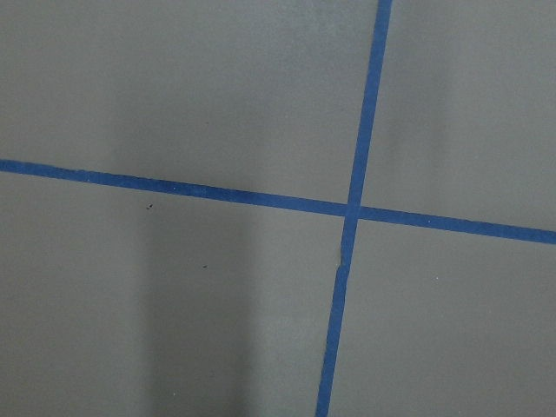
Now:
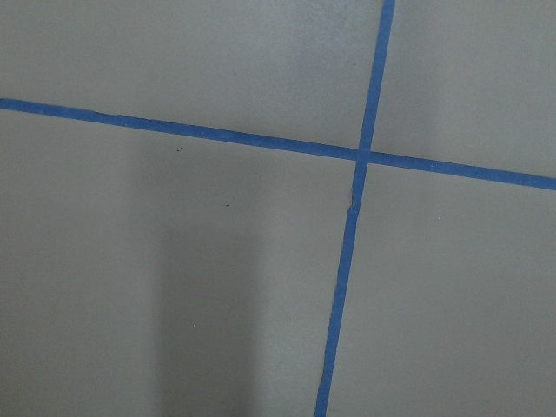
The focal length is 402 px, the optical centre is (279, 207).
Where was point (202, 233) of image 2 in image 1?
[179, 297]
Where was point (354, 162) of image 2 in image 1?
[342, 218]
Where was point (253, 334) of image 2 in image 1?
[237, 402]
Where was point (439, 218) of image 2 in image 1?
[436, 278]
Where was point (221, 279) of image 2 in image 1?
[201, 345]
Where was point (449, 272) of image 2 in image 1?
[448, 335]
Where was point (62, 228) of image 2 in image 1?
[26, 293]
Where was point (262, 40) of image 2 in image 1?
[237, 84]
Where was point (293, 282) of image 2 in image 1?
[279, 348]
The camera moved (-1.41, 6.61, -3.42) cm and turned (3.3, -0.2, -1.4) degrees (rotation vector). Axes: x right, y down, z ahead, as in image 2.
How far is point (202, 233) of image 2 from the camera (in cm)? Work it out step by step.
Same point in image 1: (179, 297)
Lens distortion: small
Corrected for the turn = (179, 297) rotated by (-3.3, 0.2, 1.4) degrees = (177, 319)
Shift in y = 319 - 233 = 86 px
Pixels from centre = 319 - 207 = 112 px
Depth = (focal length * move down - pixels from centre * move ahead) / shift = (402 * 6.61 - 112 * (-3.42)) / 86 = (2657.22 - (-383.04)) / 86 = 3040.26 / 86 = 35.4 cm
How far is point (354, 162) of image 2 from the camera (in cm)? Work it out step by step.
Same point in image 1: (342, 218)
Lens distortion: small
Corrected for the turn = (342, 218) rotated by (-3.3, 0.2, 1.4) degrees = (343, 243)
Shift in y = 243 - 162 = 81 px
Pixels from centre = 243 - 207 = 36 px
Depth = (focal length * move down - pixels from centre * move ahead) / shift = (402 * 6.61 - 36 * (-3.42)) / 81 = (2657.22 - (-123.12)) / 81 = 2780.34 / 81 = 34.3 cm
